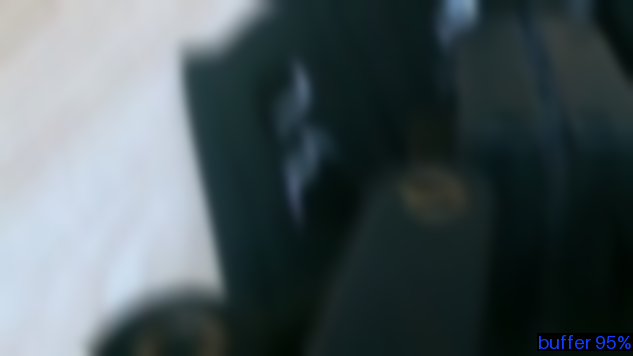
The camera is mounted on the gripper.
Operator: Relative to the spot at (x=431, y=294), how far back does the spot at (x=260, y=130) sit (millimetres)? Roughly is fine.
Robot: 66
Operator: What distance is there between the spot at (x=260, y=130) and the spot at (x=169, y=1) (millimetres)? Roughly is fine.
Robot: 48
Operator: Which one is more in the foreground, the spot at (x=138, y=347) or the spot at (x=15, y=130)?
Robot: spot at (x=138, y=347)
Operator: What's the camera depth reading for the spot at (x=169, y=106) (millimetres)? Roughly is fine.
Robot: 156
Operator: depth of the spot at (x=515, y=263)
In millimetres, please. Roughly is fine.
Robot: 87
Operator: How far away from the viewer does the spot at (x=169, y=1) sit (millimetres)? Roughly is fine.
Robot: 163
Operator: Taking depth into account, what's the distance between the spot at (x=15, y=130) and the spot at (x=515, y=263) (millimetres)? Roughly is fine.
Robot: 109
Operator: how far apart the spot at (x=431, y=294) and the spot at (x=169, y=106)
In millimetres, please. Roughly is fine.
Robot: 103
